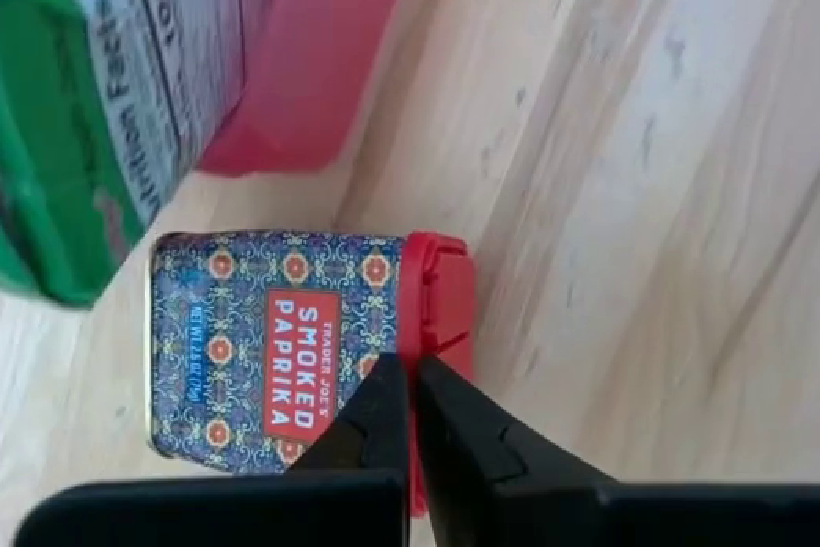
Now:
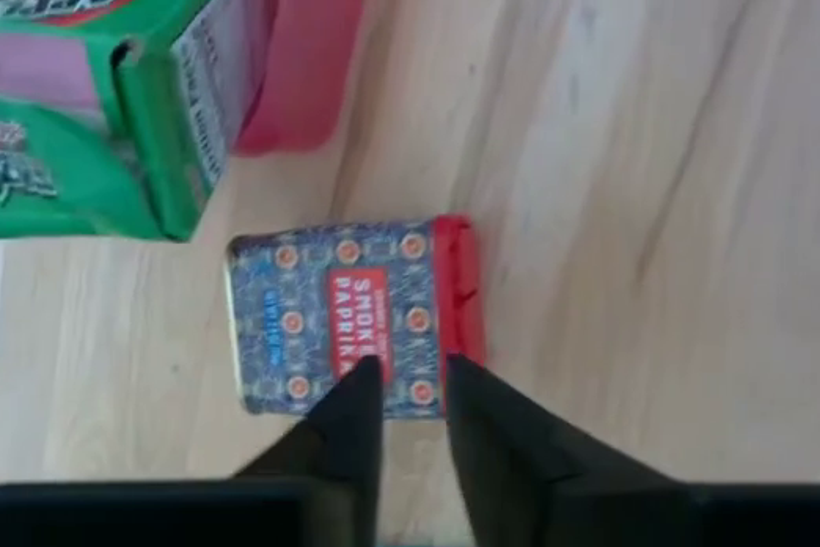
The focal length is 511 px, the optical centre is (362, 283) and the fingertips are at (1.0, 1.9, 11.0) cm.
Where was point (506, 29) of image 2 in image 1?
[569, 51]
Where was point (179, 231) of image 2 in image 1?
[75, 293]
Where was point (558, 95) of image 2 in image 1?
[627, 141]
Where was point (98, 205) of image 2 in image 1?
out of view
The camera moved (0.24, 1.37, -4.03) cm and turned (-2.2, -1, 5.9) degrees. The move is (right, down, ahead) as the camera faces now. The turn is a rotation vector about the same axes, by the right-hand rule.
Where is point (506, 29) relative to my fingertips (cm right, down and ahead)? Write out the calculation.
Same point in image 1: (569, 51)
Lens distortion: small
With the camera's turn undone = (569, 51) rotated by (2.2, 1, -5.9) degrees = (557, 4)
Parallax in x = 557 - 506 = 51 px
Pixels from centre = 557 - 362 = 195 px
Depth = (focal length * move right - pixels from centre * move ahead) / parallax = (511 * 0.24 - 195 * (-4.03)) / 51 = (122.64 - (-785.85)) / 51 = 908.49 / 51 = 17.8 cm
Right of the camera ~ 5.1 cm
Down from the camera ~ -9.0 cm
Offset = (right, down, depth) - fingertips = (5.1, -9.0, 17.8) - (1.0, 1.9, 11.0) = (4.1, -10.9, 6.8) cm
Between the fingers? no
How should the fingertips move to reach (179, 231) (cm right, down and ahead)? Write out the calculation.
Same point in image 1: (75, 293)
Lens distortion: small
With the camera's turn undone = (75, 293) rotated by (2.2, 1, -5.9) degrees = (88, 302)
Parallax in x = 88 - 179 = -91 px
Pixels from centre = 88 - 362 = -274 px
Depth = (focal length * move right - pixels from centre * move ahead) / parallax = (511 * 0.24 - (-274) * (-4.03)) / (-91) = (122.64 - 1104.22) / (-91) = -981.58 / (-91) = 10.8 cm
Right of the camera = (x - centre x) * depth / focal length = (179 - 362) * 10.8 / 511 = -3.9 cm
Down from the camera = (y - centre y) * depth / focal length = (231 - 283) * 10.8 / 511 = -1.1 cm
Offset = (right, down, depth) - fingertips = (-3.9, -1.1, 10.8) - (1.0, 1.9, 11.0) = (-4.9, -3.0, -0.2) cm
Between the fingers? no
